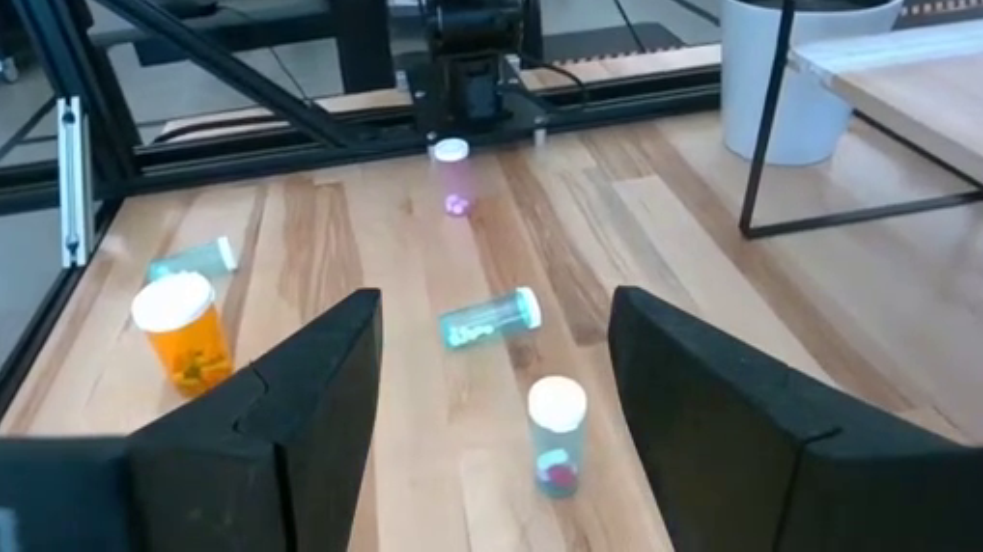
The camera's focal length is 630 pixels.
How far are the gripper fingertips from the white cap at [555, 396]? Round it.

Distance is 8 in.

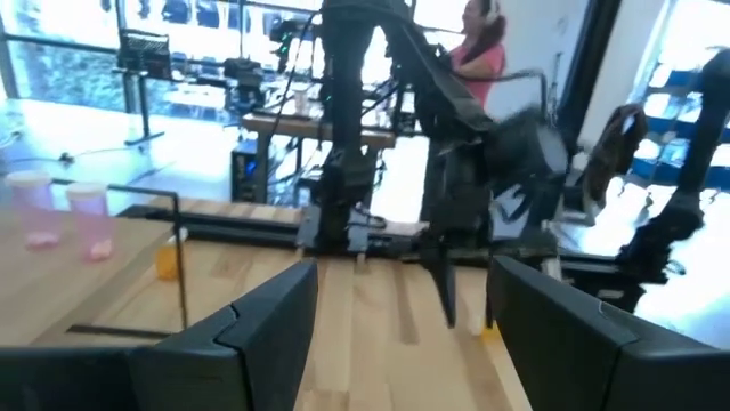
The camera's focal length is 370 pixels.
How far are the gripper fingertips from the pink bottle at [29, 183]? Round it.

Distance is 13 in.

